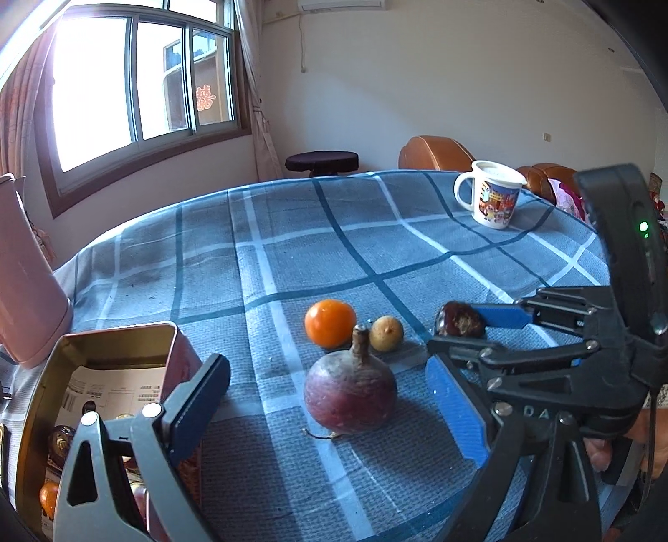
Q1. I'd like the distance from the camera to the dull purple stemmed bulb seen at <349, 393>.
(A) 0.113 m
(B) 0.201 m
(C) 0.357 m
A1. A

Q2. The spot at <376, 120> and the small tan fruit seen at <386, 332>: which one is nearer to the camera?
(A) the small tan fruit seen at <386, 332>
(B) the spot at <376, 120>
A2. A

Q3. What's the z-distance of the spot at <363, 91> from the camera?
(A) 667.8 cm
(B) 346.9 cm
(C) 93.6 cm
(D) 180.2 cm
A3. D

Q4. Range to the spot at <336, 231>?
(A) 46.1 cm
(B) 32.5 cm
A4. B

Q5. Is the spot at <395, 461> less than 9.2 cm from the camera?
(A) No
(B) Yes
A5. A

